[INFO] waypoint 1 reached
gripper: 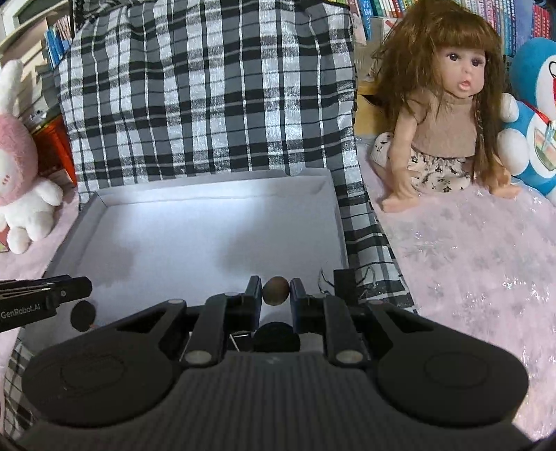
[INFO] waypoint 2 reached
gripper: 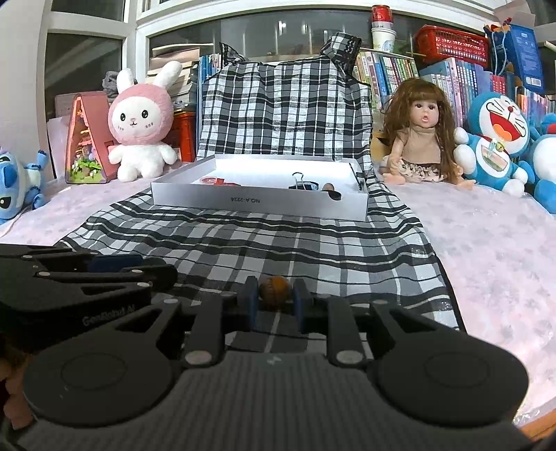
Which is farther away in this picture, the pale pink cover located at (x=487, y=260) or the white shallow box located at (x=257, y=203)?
The white shallow box

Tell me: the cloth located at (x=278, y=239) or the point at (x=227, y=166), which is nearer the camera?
The cloth located at (x=278, y=239)

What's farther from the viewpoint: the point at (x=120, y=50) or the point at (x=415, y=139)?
The point at (x=120, y=50)

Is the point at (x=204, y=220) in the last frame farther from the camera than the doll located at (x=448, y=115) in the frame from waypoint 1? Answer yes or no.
Yes

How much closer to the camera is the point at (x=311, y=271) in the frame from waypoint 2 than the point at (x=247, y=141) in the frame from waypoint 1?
73 millimetres

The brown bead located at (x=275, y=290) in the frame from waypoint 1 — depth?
Approximately 143 millimetres

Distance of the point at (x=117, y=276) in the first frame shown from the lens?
Approximately 230 millimetres

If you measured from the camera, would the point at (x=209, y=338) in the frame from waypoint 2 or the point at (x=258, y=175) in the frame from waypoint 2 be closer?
The point at (x=209, y=338) in the frame from waypoint 2

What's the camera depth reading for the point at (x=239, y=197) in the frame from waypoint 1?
Approximately 281 millimetres

